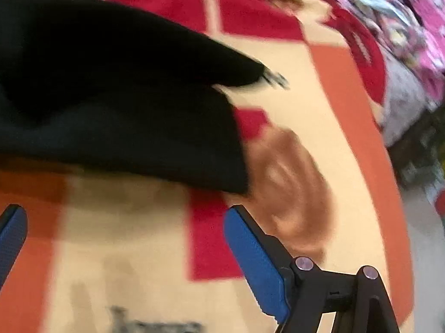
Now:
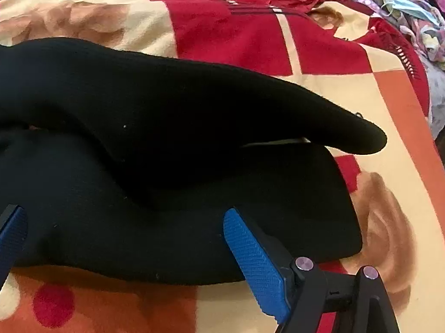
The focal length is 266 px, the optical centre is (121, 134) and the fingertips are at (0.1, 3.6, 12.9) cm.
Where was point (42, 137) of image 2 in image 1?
out of view
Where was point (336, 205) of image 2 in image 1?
[220, 141]
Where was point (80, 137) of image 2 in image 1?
out of view
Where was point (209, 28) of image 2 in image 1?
out of view
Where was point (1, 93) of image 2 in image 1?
out of view
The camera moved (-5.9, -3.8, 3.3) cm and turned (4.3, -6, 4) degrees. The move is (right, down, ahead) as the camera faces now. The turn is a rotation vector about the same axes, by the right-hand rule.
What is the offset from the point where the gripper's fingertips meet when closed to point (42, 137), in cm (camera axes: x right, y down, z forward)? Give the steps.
In image 1: out of view, so can't triangulate
Depth ~ 20.3 cm
Right of the camera ~ -6.2 cm
Down from the camera ~ 0.2 cm
From the fingertips = (right, down, depth) - fingertips = (-6.2, 0.2, 20.3) - (0.1, 3.6, 12.9) = (-6.3, -3.4, 7.4) cm
If I closed now, would that point be between the fingertips? no
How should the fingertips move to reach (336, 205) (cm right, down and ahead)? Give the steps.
In image 1: (220, 141)
Lens distortion: too large to triangulate
Depth ~ 13.7 cm
Right of the camera ~ 15.2 cm
Down from the camera ~ 5.0 cm
From the fingertips = (right, down, depth) - fingertips = (15.2, 5.0, 13.7) - (0.1, 3.6, 12.9) = (15.1, 1.4, 0.8) cm
If I closed now, would that point be between the fingertips? no
